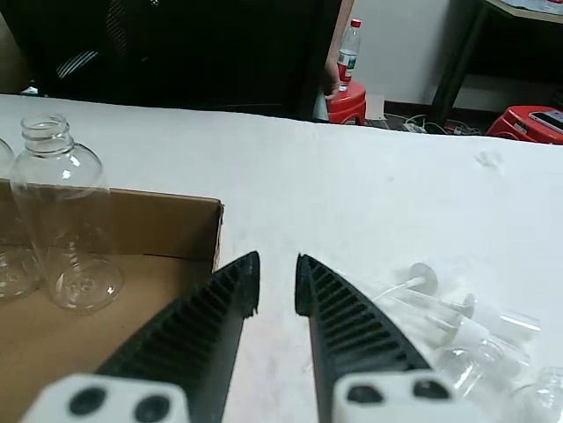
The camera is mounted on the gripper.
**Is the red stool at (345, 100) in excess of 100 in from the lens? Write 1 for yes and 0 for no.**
0

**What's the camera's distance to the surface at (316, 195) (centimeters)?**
39.0 cm.

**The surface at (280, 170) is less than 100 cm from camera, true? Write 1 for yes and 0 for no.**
1

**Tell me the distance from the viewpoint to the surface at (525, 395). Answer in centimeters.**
24.7 cm.

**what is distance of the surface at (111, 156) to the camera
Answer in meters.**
0.420 m.

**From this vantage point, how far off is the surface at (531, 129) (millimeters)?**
1356 mm.

